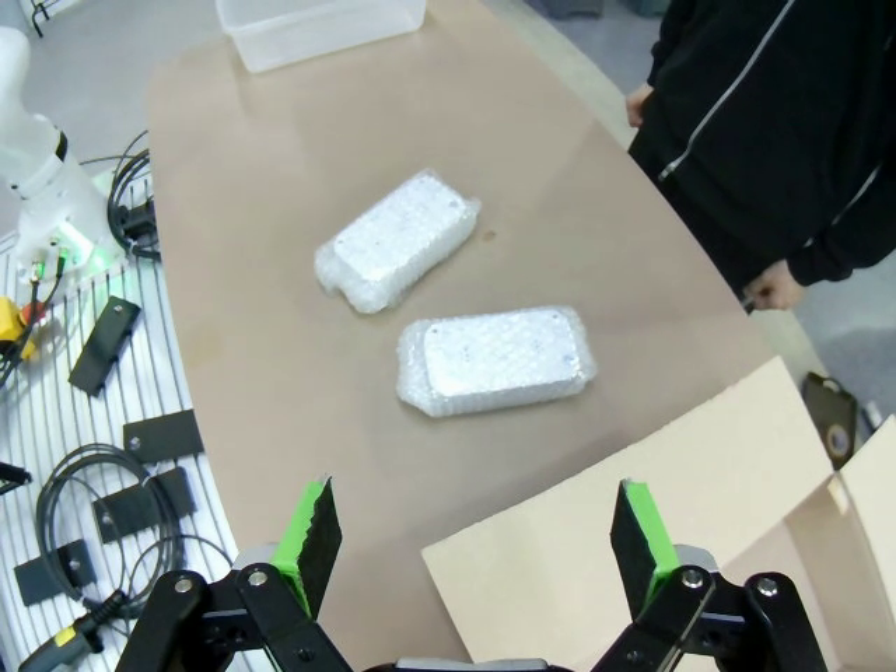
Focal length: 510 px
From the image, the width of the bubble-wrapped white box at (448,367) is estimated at 8.2 centimetres.
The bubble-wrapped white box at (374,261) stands 5.3 centimetres high.
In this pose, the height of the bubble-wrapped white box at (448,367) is 5.4 centimetres.
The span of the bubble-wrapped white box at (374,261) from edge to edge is 8.5 centimetres.
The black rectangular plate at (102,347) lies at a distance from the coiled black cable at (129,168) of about 32.1 centimetres.
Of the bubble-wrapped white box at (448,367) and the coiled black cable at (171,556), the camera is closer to the bubble-wrapped white box.
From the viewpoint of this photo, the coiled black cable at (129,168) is 70.8 centimetres away.
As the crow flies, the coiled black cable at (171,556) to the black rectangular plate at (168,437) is 15.2 centimetres.
